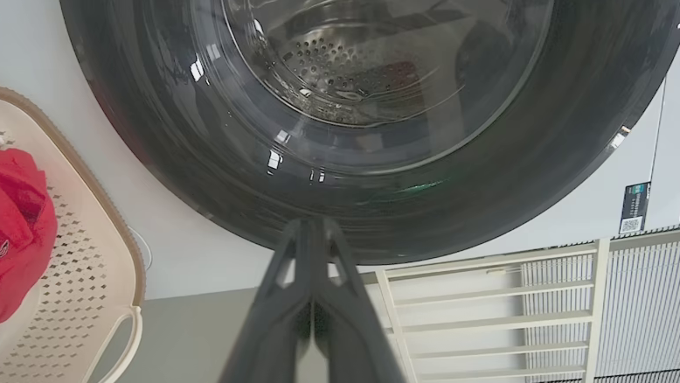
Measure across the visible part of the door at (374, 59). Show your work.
Physical size ≈ 47.3 cm
Edge pixels: (79, 59), (672, 59)
Size in pixels = 672 - 79 = 593 px
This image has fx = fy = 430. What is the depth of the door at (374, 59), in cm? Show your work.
Depth = focal length · physical size / size in pixels = 430 · 47.3 / 593 = 34.3 cm
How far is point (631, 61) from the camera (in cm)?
31.5
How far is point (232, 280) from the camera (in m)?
0.557
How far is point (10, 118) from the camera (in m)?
0.405
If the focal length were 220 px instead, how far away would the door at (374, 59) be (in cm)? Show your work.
Depth = focal length · physical size / size in pixels = 220 · 47.3 / 593 = 17.5 cm
